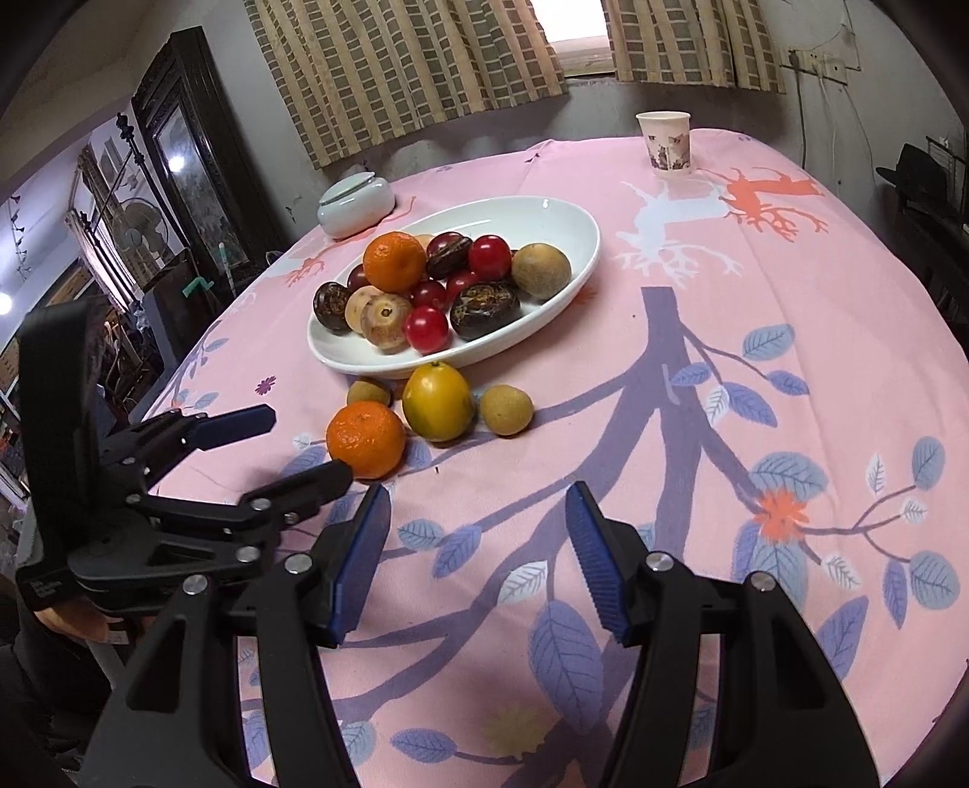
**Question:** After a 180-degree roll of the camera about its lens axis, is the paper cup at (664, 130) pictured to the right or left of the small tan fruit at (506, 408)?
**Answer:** Left

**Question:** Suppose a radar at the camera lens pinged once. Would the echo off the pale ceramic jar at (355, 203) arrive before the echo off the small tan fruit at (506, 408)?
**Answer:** No

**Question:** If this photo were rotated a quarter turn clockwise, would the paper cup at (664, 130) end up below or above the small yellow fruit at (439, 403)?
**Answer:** Below

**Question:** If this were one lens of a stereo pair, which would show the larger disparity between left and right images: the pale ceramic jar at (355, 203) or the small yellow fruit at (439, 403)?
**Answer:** The small yellow fruit

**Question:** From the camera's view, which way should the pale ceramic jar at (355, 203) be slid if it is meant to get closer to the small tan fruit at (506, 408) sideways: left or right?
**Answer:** Right

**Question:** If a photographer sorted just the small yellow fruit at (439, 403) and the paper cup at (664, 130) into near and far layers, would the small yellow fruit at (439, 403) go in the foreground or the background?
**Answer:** The foreground

